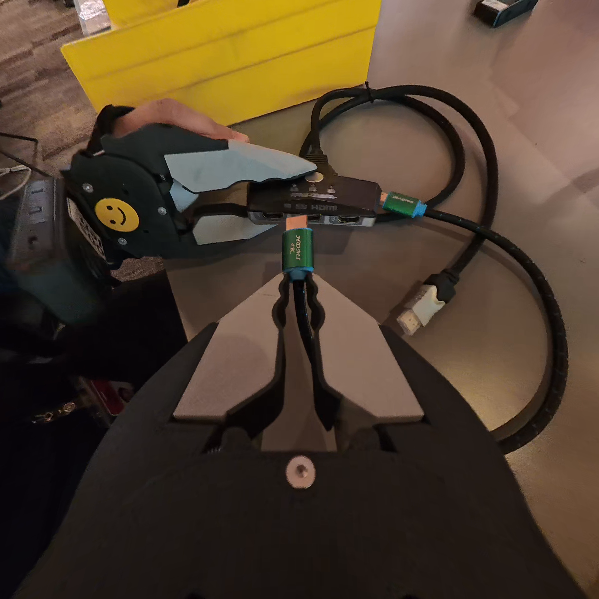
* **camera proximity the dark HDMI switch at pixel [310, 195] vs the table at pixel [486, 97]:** the dark HDMI switch
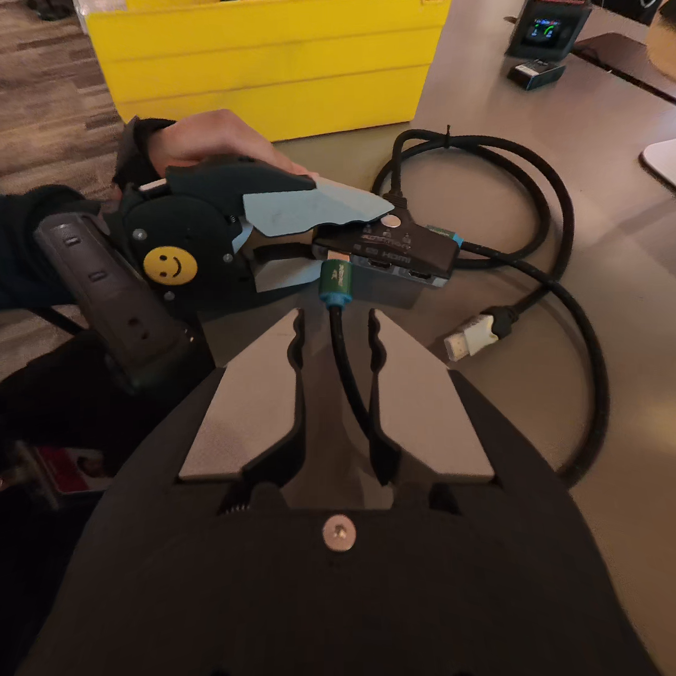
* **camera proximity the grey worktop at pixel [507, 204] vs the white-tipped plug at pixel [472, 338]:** the white-tipped plug
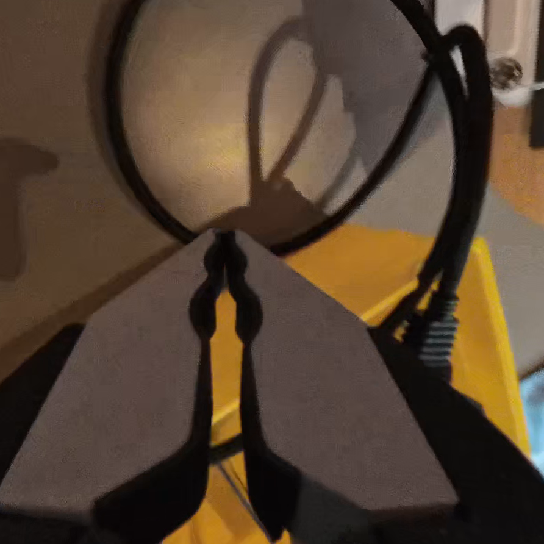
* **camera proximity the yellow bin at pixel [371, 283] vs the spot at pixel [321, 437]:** the spot at pixel [321, 437]
